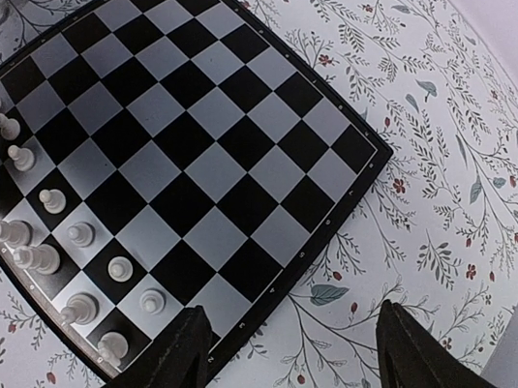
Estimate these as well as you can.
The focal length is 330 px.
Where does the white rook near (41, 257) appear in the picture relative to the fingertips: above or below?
above
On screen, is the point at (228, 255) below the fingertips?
no
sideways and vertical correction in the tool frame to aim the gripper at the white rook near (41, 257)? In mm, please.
141 to the left, 28 down
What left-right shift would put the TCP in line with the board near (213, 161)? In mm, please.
52 to the left
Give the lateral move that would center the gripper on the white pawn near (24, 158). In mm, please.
174 to the left
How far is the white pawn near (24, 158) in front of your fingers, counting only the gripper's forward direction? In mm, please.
91
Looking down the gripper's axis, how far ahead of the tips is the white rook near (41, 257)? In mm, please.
44
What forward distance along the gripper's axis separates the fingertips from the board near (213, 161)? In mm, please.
139
